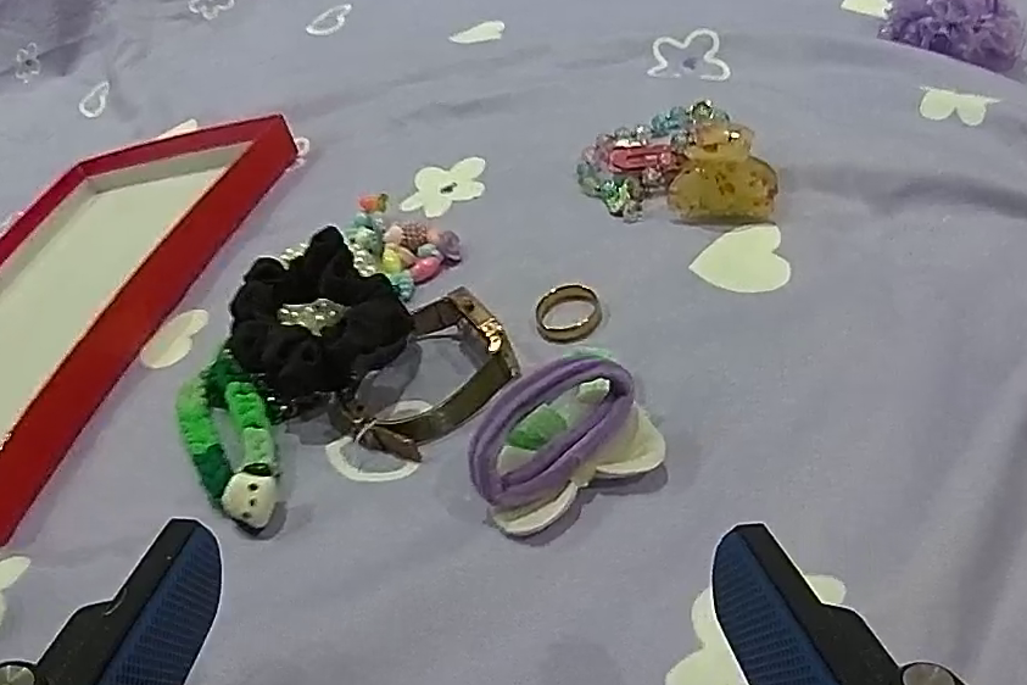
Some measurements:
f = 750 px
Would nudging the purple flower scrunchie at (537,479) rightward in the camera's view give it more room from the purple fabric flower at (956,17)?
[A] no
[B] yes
[A]
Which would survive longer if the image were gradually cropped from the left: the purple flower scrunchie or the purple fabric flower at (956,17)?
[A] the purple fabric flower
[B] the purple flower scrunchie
[A]
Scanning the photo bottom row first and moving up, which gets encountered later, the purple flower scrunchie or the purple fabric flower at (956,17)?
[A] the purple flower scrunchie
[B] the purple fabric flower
[B]
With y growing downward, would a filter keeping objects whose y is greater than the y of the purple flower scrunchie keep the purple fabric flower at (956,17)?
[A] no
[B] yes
[A]
